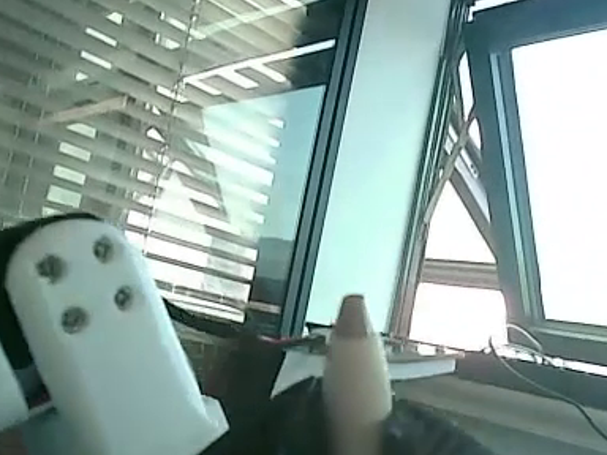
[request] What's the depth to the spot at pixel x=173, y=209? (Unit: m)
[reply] 0.773
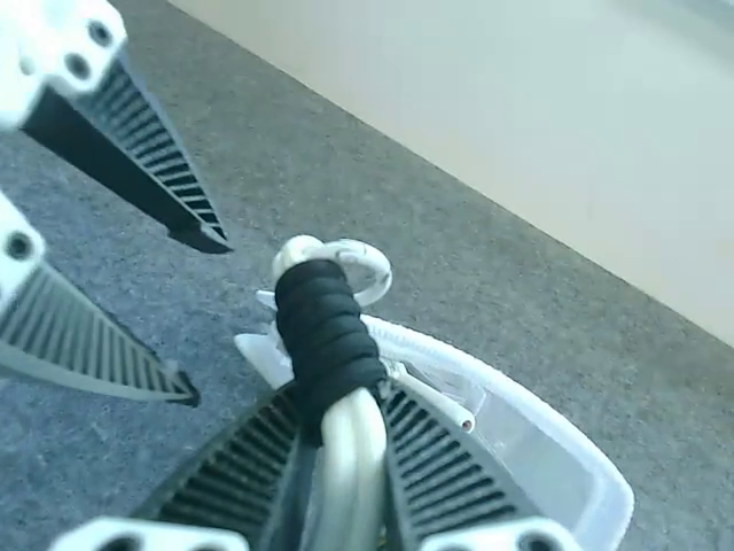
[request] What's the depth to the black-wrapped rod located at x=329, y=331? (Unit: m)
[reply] 0.105
